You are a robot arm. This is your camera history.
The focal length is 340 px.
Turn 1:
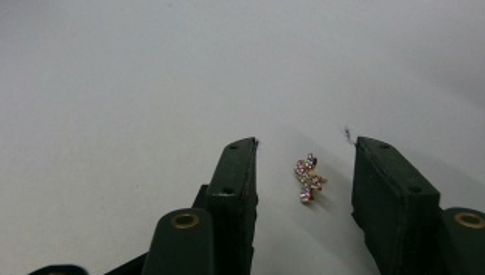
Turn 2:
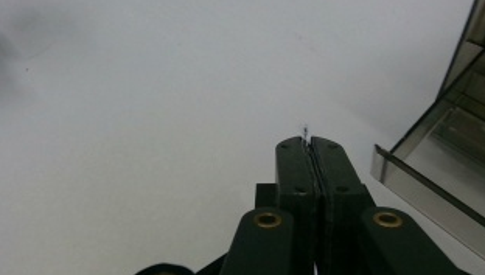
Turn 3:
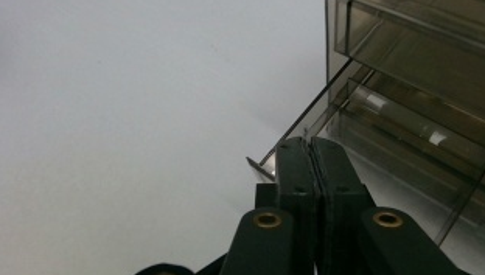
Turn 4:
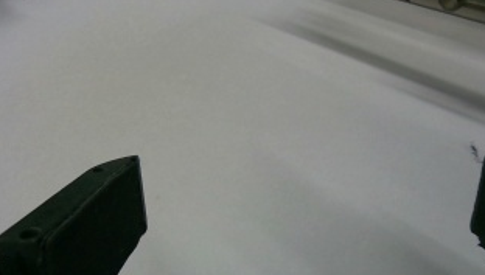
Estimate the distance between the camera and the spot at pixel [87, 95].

237 millimetres

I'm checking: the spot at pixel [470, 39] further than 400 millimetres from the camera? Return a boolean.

False

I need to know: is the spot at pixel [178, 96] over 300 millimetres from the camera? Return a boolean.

False

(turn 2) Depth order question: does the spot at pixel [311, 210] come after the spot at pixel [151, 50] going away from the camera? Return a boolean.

False

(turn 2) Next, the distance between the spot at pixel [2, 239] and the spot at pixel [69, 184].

49 millimetres

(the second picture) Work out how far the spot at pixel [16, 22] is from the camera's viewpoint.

370 millimetres

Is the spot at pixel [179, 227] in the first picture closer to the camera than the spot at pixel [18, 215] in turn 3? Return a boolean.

True

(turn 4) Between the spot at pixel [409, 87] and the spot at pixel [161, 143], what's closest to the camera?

The spot at pixel [409, 87]

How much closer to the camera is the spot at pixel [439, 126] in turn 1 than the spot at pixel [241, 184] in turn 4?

35 millimetres

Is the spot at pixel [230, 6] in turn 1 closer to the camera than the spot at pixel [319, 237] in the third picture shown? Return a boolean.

False

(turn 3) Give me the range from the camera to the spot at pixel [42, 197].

235 millimetres

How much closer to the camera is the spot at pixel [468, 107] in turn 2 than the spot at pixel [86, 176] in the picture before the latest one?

45 millimetres

